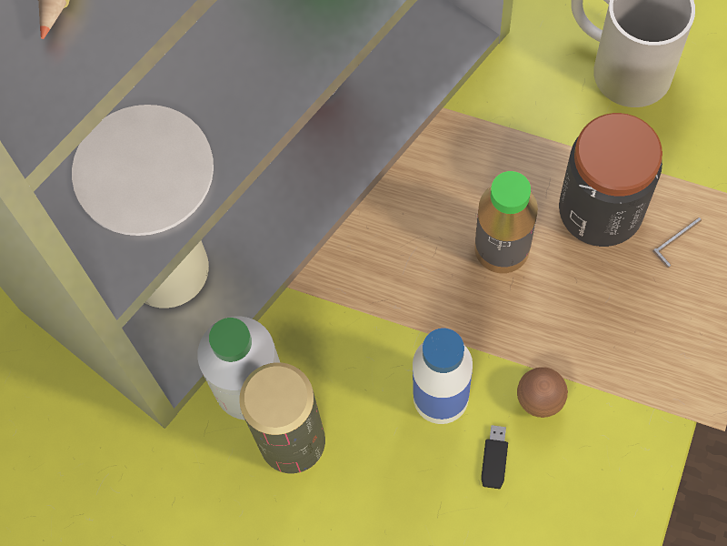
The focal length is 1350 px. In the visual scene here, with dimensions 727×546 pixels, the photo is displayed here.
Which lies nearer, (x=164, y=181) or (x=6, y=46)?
(x=6, y=46)

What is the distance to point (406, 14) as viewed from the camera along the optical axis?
1198mm

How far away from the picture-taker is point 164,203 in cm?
89.8

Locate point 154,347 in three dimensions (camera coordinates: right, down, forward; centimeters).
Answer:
(-17.0, 6.0, 109.5)

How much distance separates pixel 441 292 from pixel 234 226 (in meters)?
0.182

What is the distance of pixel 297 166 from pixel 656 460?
1.256 feet

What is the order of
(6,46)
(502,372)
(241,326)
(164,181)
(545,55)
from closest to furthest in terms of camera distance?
1. (6,46)
2. (164,181)
3. (241,326)
4. (502,372)
5. (545,55)

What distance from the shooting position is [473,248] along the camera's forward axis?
1.131 m

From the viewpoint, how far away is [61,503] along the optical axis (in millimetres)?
1068

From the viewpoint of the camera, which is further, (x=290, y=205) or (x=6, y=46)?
(x=290, y=205)

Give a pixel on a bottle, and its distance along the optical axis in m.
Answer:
[442,377], 0.980 m

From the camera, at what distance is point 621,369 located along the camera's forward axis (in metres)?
1.089

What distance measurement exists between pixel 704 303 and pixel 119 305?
495 mm

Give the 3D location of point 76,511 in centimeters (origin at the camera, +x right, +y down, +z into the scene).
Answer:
(-22.7, 18.9, 106.5)

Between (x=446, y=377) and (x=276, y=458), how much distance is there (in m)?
0.147

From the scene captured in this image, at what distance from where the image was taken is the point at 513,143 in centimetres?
116.5

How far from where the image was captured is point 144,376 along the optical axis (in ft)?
3.198

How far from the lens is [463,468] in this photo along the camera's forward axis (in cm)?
106.5
